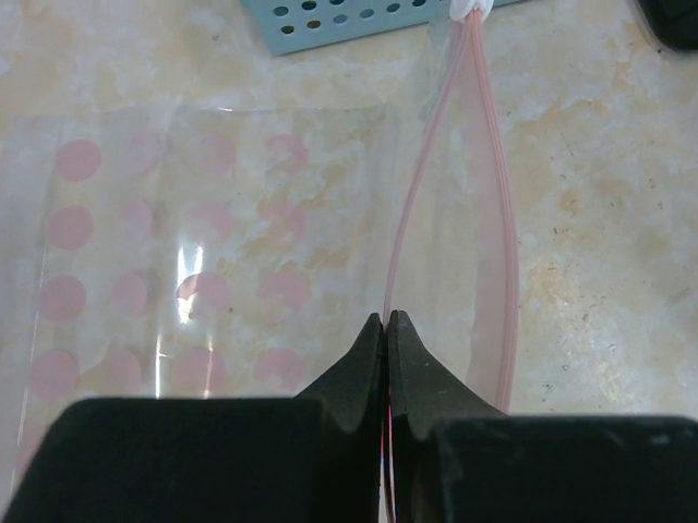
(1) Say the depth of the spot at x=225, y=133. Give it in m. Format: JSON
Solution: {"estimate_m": 0.278}
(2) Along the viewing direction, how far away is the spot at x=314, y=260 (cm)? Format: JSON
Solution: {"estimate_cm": 25.9}
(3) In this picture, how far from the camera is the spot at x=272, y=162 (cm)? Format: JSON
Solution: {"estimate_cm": 27.1}
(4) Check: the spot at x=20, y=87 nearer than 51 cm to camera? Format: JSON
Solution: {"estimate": true}
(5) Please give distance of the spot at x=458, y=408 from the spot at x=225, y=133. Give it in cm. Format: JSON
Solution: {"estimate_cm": 24.0}
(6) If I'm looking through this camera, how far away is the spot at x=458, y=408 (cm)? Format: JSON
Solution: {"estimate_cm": 7.7}
